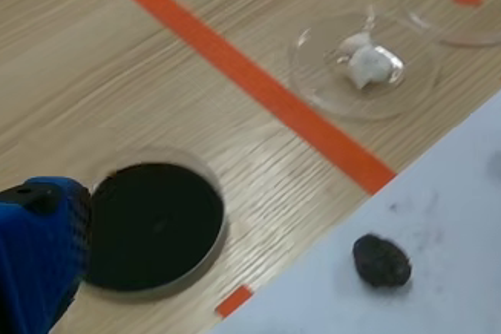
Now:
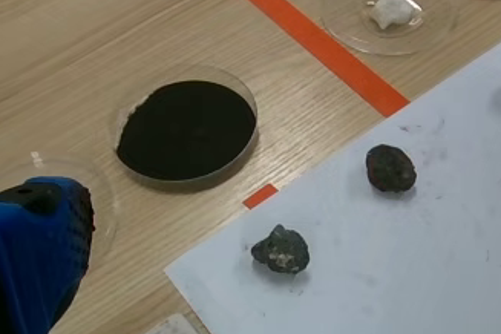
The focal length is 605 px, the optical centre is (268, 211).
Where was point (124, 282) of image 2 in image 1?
out of view
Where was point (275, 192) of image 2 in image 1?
[250, 295]
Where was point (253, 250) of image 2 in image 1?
out of view
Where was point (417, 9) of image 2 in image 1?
[396, 64]
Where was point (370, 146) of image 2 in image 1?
[356, 234]
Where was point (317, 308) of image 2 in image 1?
out of view
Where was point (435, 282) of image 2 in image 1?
out of view
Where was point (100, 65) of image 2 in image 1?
[44, 147]
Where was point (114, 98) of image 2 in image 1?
hidden
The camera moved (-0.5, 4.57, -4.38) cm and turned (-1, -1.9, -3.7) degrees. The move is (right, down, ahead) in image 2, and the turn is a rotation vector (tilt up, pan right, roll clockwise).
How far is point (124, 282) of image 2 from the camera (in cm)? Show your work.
Same point in image 1: out of view, so can't triangulate
Depth ≈ 31.3 cm
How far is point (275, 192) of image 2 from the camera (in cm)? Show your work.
Same point in image 1: (250, 295)
Lens distortion: small
Corrected for the turn = (250, 295) rotated by (1, 1.9, 3.7) degrees = (265, 284)
Parallax in y = 284 − 192 = 92 px
Pixels from centre = 284 − 211 = 73 px
Depth = (focal length × move down − pixels from centre × move ahead) ÷ parallax = (605 × 4.57 − 73 × (-4.38)) ÷ 92 = (2764.85 − (-319.74)) ÷ 92 = 3084.59 ÷ 92 = 33.5 cm
